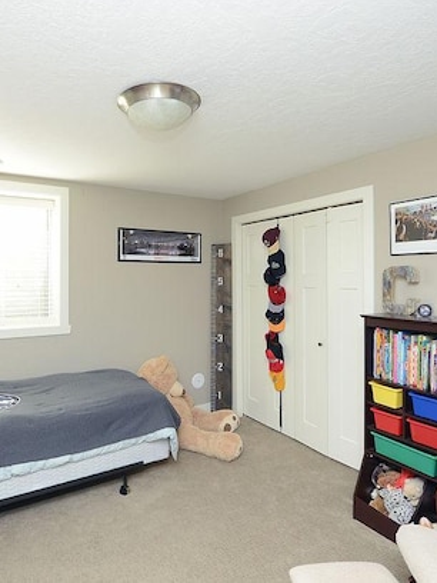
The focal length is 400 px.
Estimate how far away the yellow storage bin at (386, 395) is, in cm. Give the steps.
Edge pixels: (370, 390), (404, 400)
Physical size: about 21.2 cm
Size in pixels = sqrt((404 - 370)^2 + (400 - 390)^2) = 35 px
Distance = focal length * physical size / size in pixels = 400 * 21.2 / 35 = 242.3 cm
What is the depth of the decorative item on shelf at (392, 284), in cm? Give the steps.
Edge pixels: (401, 265), (400, 314)
Physical size: about 33.6 cm
Size in pixels = sqrt((401 - 400)^2 + (314 - 265)^2) = 49 px
Distance = focal length * physical size / size in pixels = 400 * 33.6 / 49 = 274.3 cm
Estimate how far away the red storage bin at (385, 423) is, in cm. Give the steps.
Edge pixels: (370, 413), (405, 424)
Physical size: about 21.8 cm
Size in pixels = sqrt((405 - 370)^2 + (424 - 413)^2) = 37 px
Distance = focal length * physical size / size in pixels = 400 * 21.8 / 37 = 235.7 cm
